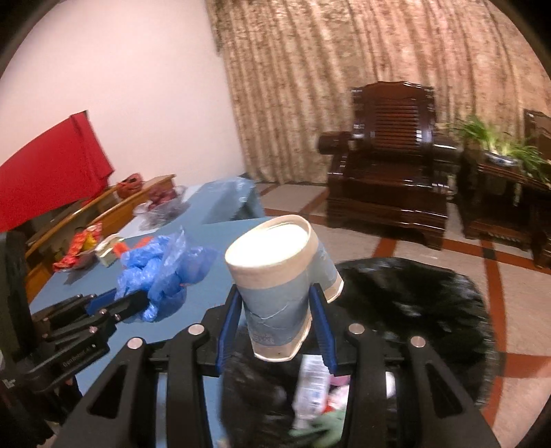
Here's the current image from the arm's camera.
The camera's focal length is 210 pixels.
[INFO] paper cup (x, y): (278, 286)
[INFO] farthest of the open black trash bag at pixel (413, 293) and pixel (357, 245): Pixel (357, 245)
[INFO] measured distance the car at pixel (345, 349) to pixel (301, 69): No car visible
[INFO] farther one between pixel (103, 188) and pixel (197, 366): Pixel (103, 188)
